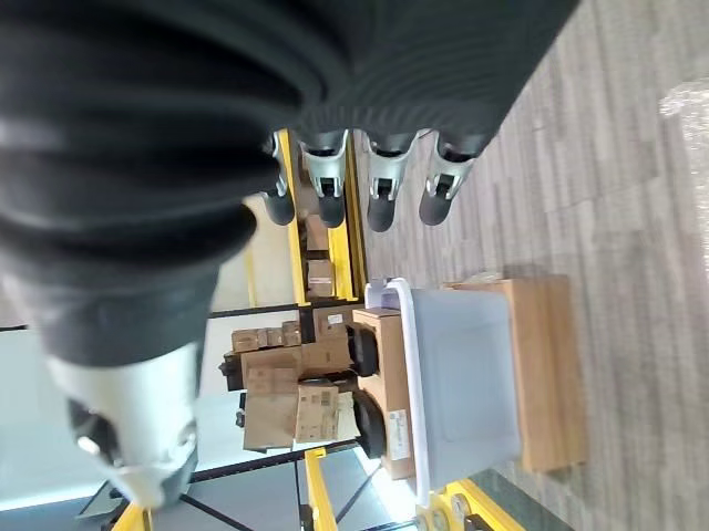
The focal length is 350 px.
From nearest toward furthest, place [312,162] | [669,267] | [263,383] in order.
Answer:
[312,162]
[669,267]
[263,383]

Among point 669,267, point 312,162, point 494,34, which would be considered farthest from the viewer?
point 669,267

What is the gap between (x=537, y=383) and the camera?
0.88 meters

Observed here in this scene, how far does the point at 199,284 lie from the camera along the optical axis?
67 mm

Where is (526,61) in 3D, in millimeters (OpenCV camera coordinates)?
(40, -46, 73)

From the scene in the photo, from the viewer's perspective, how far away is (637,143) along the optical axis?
0.76 meters

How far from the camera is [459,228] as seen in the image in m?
1.49

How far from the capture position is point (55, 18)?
0.132 ft

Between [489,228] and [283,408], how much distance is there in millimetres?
1553

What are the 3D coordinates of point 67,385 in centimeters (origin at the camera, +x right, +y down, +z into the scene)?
(-5.0, 1.9, 6.6)

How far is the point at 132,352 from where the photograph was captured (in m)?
0.06

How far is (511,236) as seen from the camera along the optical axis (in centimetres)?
117.9

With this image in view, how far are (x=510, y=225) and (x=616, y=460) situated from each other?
72.4 centimetres

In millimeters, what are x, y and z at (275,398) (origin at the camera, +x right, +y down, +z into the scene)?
(-369, 707, 2111)

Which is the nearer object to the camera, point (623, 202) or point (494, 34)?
point (494, 34)

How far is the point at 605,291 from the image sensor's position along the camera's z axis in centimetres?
86.6

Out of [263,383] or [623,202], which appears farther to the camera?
[263,383]

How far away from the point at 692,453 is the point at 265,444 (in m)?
1.94

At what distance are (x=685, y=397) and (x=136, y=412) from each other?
1.01 m

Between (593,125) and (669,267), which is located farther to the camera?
(593,125)

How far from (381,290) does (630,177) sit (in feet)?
2.13

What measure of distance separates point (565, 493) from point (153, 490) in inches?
52.59

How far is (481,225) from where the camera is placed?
134.2 centimetres
